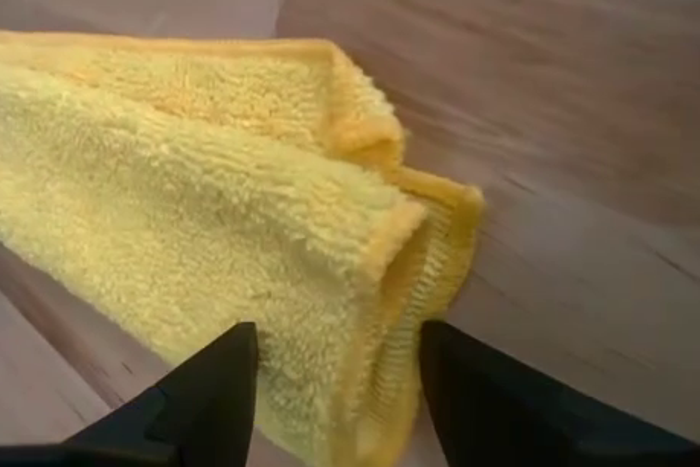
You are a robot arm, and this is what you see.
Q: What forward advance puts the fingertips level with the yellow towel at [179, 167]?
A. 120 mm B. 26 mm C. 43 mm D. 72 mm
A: B.
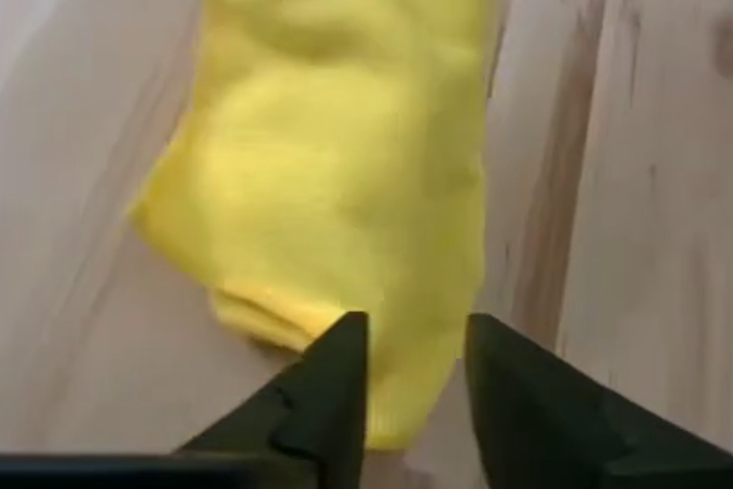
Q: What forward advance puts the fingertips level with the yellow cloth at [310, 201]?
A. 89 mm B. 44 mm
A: B.
